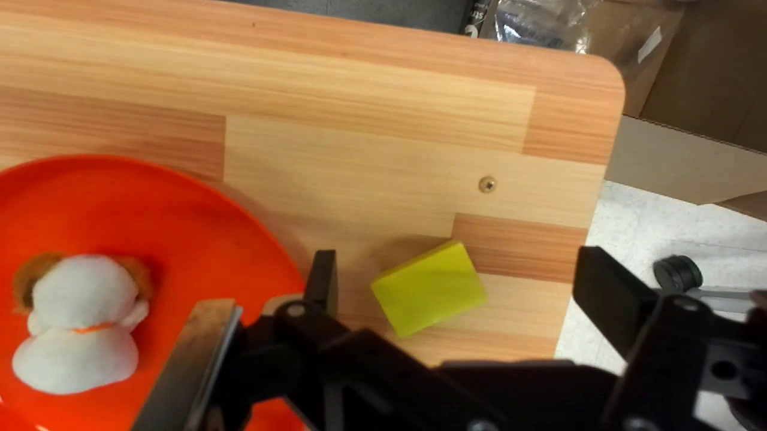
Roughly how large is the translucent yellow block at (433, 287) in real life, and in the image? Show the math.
Actual size ~ 4.5 cm
Edge pixels: (383, 311), (474, 268)
Size in pixels = sqrt((474 - 383)**2 + (311 - 268)**2) = 101 px
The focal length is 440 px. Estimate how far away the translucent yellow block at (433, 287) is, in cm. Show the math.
Depth = focal length * actual size / size in pixels = 440 * 4.5 / 101 = 19.6 cm
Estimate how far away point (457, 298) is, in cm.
19.8
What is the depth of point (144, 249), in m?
0.208
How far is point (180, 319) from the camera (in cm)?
21.9
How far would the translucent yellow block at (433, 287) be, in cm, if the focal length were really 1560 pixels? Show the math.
Depth = focal length * actual size / size in pixels = 1560 * 4.5 / 101 = 69.5 cm
